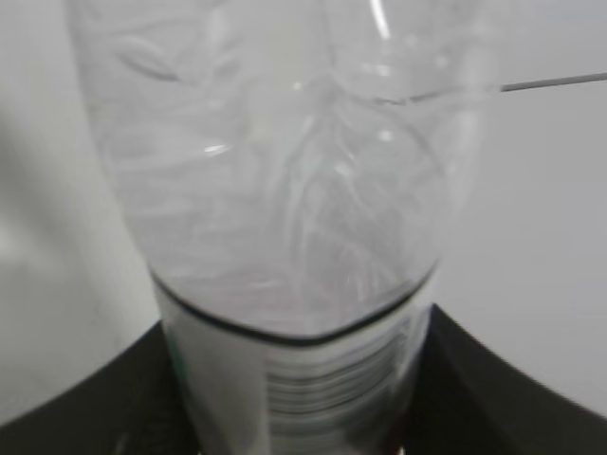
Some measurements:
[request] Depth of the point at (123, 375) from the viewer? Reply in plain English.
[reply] Around 7.7 centimeters.
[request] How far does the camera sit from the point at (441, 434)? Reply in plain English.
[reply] 7.9 centimeters.
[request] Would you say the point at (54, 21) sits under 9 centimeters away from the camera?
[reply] no
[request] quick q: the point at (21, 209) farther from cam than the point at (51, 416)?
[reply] yes
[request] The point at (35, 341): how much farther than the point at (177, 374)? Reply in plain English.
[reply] Roughly 7.7 centimeters.
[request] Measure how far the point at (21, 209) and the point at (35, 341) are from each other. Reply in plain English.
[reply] It's about 4.6 centimeters.
